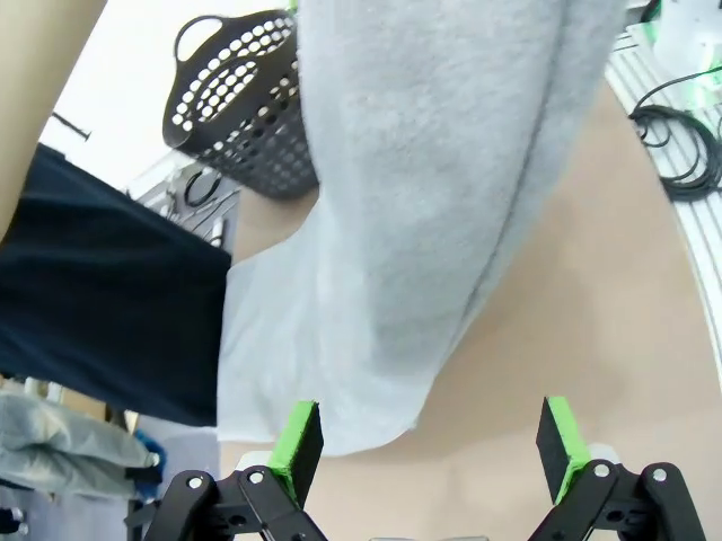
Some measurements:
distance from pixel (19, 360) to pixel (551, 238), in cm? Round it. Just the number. 63
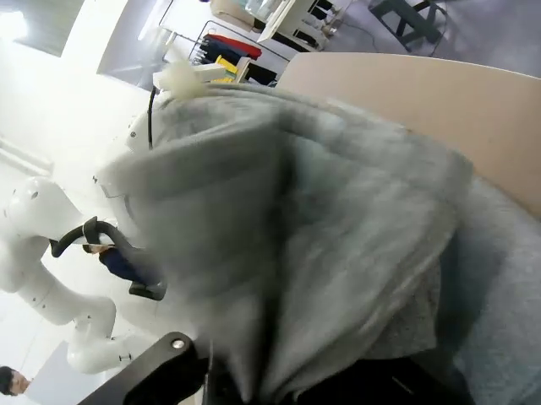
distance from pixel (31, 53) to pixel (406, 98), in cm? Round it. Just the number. 504
